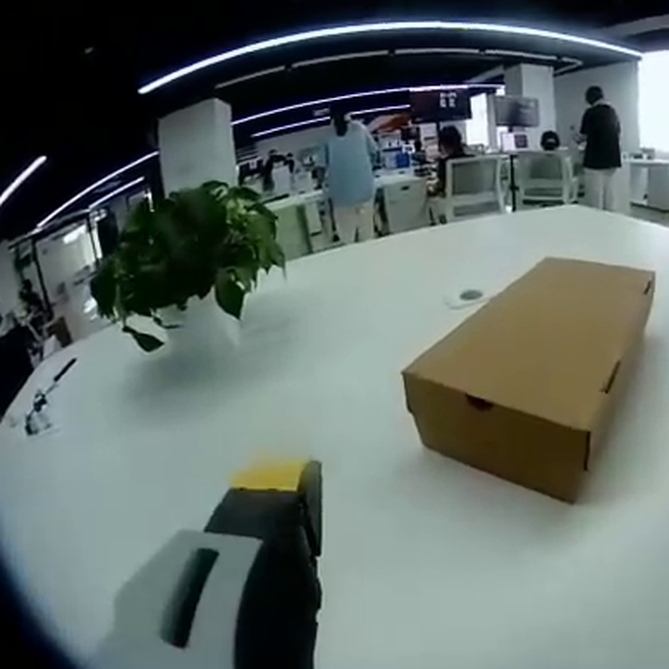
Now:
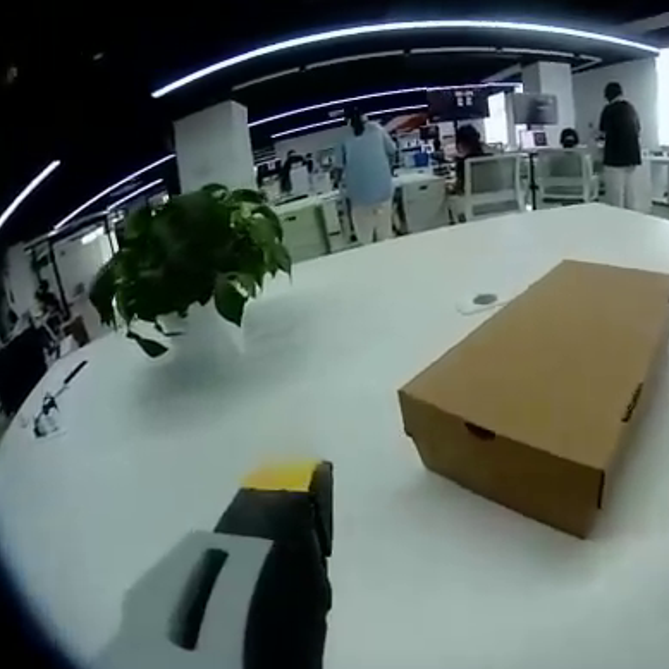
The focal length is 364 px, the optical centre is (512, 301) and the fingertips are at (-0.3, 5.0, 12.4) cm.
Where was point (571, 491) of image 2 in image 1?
[560, 458]
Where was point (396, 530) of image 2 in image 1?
[397, 503]
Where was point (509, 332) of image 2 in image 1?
[499, 321]
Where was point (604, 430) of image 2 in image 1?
[588, 396]
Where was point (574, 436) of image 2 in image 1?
[563, 402]
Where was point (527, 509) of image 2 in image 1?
[518, 478]
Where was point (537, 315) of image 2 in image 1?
[523, 307]
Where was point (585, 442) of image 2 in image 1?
[572, 407]
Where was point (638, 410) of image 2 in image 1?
[617, 385]
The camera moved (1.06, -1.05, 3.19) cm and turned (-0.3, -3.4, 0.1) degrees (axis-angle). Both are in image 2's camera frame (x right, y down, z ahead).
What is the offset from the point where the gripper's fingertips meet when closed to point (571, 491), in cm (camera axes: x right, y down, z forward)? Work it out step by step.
Same point in image 1: (560, 458)
Lens distortion: too large to triangulate
Depth ≈ 19.5 cm
Right of the camera ≈ 3.6 cm
Down from the camera ≈ 11.4 cm
Offset = (right, down, depth) − fingertips = (3.6, 11.4, 19.5) − (-0.3, 5.0, 12.4) = (3.9, 6.4, 7.1) cm
Would the fingertips close on that exact spot? no
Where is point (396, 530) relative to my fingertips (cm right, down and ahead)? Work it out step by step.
Same point in image 1: (397, 503)
Lens distortion: too large to triangulate
Depth ≈ 22.9 cm
Right of the camera ≈ -8.9 cm
Down from the camera ≈ 17.7 cm
Offset = (right, down, depth) − fingertips = (-8.9, 17.7, 22.9) − (-0.3, 5.0, 12.4) = (-8.6, 12.7, 10.5) cm
Would the fingertips close on that exact spot? no
